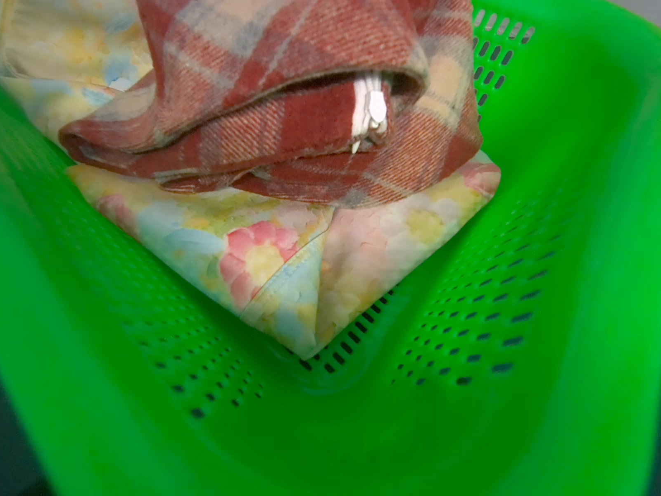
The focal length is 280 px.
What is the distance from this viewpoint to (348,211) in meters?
0.141

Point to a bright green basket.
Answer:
(517, 301)

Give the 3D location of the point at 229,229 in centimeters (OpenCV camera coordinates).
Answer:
(-4.8, -0.8, 12.7)

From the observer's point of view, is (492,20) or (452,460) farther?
(492,20)

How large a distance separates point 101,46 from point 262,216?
184 mm

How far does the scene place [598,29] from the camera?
0.133 meters

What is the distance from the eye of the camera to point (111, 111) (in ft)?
0.440

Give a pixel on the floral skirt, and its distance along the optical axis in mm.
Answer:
(303,258), 129 mm

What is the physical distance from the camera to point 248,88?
0.090 meters

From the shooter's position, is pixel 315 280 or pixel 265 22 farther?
pixel 315 280

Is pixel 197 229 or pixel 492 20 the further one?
pixel 492 20

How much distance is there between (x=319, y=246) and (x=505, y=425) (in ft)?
0.296

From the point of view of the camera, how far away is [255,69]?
8.9 centimetres

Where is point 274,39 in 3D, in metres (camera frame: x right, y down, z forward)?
(-0.018, -0.063, 0.087)

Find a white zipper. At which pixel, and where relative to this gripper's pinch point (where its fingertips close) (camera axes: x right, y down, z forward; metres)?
[374,111], offset (0.021, -0.090, -0.006)

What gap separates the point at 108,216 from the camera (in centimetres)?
13.1

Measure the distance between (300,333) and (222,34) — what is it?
111mm

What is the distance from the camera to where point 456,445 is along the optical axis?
0.224 feet

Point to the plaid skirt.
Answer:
[269,108]

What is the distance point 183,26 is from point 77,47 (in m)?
0.154

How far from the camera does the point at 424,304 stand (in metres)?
0.143
